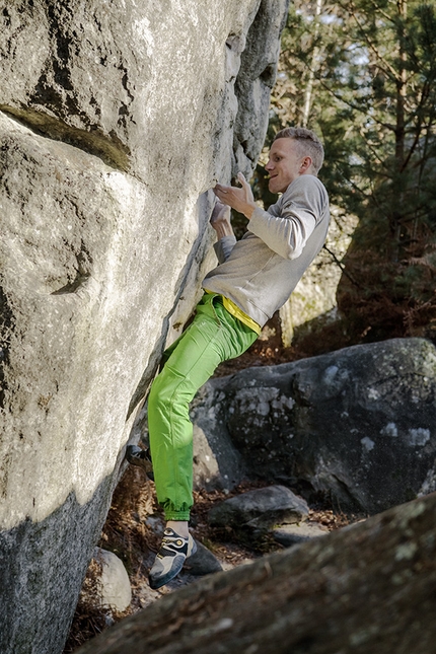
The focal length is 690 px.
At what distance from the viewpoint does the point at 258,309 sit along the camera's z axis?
450cm

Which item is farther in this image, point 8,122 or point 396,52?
point 396,52

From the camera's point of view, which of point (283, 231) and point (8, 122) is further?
point (283, 231)

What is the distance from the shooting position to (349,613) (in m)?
1.44

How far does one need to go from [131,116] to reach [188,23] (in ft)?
2.23

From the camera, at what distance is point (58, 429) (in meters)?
3.31

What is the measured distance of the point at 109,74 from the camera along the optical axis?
3338 mm

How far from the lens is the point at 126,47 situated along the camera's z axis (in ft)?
11.0

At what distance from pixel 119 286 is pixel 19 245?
1.91 feet

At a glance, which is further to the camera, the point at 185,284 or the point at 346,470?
the point at 346,470

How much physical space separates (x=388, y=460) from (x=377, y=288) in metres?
3.59

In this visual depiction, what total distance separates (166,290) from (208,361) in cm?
52

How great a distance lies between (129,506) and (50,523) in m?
2.58

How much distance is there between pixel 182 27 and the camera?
11.9 feet

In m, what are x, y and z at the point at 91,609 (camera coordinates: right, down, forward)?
(-0.79, 1.77, 4.30)

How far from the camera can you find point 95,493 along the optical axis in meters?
3.87

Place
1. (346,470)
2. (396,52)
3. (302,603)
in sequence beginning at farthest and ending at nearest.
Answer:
(396,52) > (346,470) > (302,603)

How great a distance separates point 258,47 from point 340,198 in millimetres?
5086

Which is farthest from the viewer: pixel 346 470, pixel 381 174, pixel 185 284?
pixel 381 174

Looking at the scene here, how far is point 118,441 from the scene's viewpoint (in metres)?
4.08

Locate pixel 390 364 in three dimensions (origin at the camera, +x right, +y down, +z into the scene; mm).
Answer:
(1837, 399, 7285)

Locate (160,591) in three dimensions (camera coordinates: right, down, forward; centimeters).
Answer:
(-43, 197, 509)

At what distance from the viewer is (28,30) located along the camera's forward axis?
10.6ft
